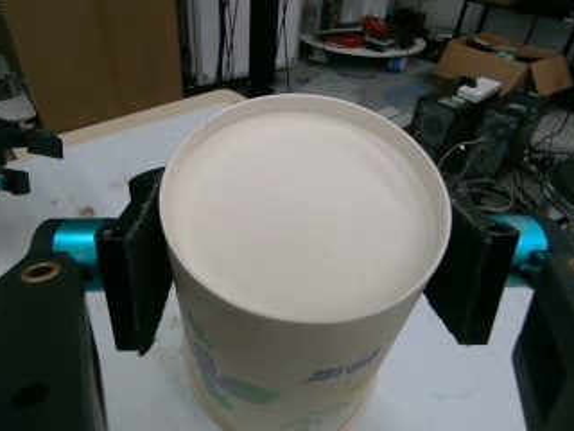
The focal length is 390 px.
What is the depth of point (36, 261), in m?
0.072
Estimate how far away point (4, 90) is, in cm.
201.5
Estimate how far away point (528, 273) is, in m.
0.079
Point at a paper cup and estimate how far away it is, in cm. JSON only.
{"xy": [307, 211], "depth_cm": 8.6}
